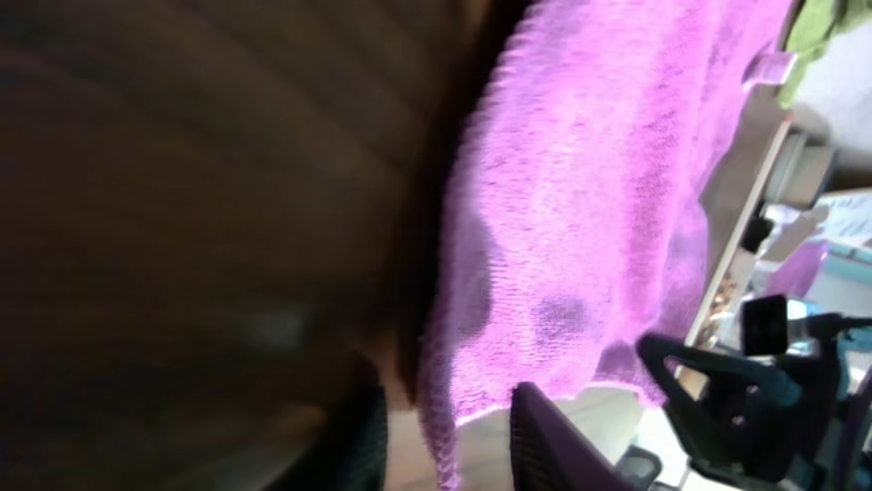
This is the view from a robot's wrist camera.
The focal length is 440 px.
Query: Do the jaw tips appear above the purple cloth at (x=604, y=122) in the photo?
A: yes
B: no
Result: B
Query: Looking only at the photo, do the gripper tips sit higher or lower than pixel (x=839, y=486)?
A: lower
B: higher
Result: B
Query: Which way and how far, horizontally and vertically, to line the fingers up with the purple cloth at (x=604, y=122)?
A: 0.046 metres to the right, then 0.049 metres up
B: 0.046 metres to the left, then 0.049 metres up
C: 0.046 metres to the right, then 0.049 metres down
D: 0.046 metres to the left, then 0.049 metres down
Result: A
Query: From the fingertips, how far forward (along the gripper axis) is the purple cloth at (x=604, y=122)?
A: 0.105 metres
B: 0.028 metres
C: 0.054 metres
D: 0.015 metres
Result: C
